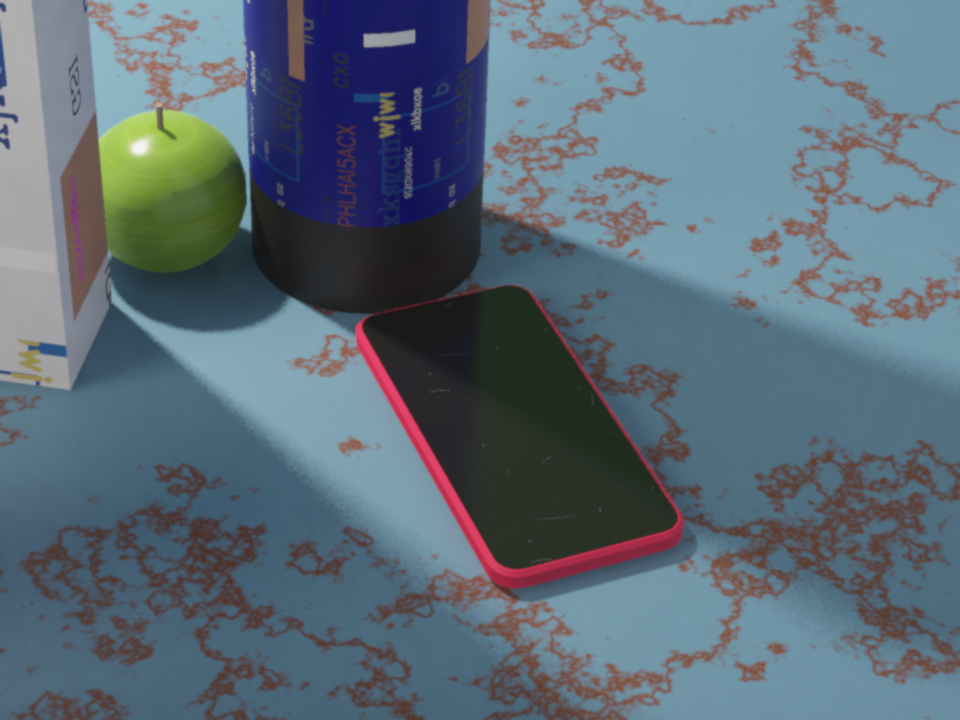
Measure how far the phone @ (517, 437) and point (129, 87) are from each other. Report lengths in centimeters. Format: JSON
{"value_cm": 27.5}
Find the distance between the phone @ (517, 437) and the camera. Report lengths in centimeters. Format: JSON
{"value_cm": 83.8}
Does point (475, 42) lie beyond 100 centimeters of the camera? Format: JSON
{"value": false}
